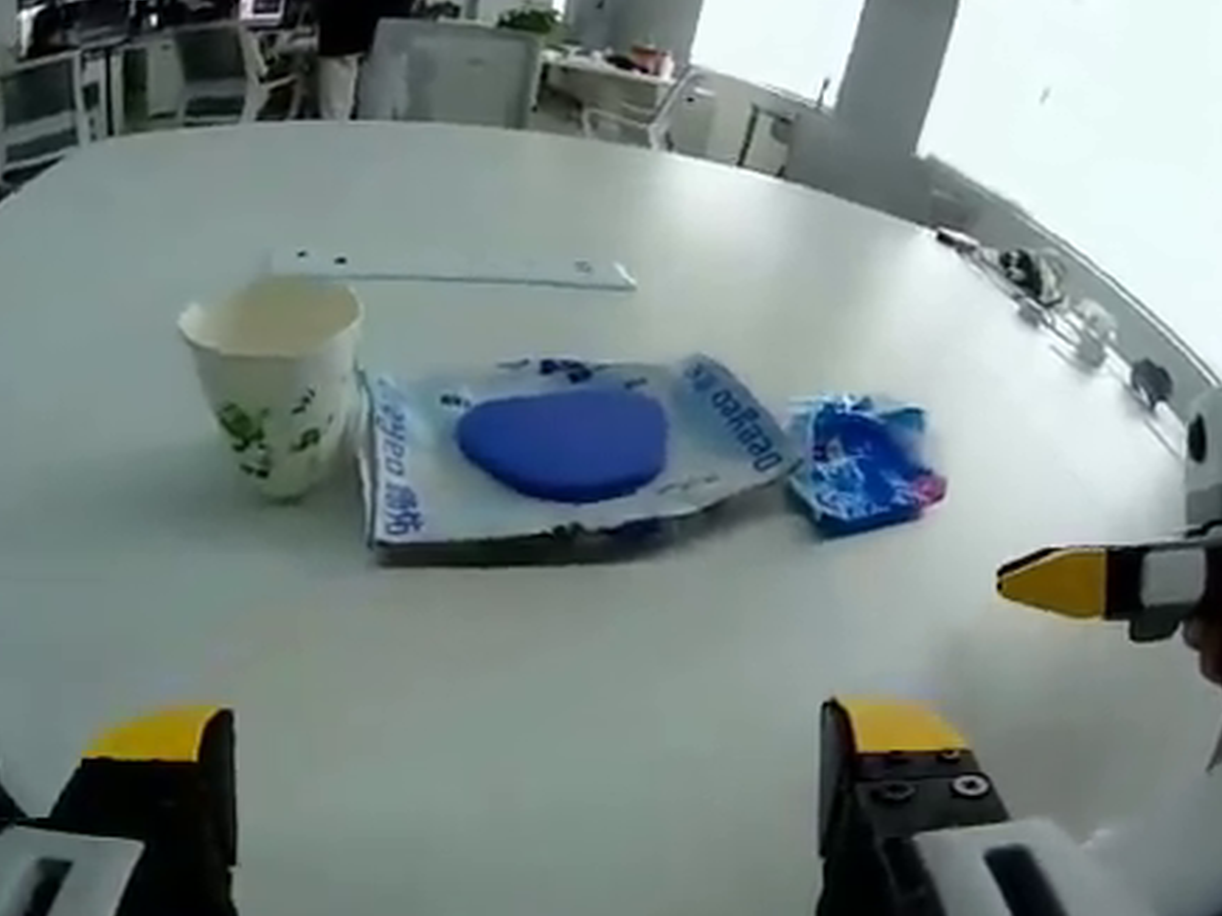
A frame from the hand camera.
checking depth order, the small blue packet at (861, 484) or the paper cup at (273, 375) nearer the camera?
The paper cup.
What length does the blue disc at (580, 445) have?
Roughly 0.101 m.
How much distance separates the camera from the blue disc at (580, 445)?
Roughly 0.285 m.
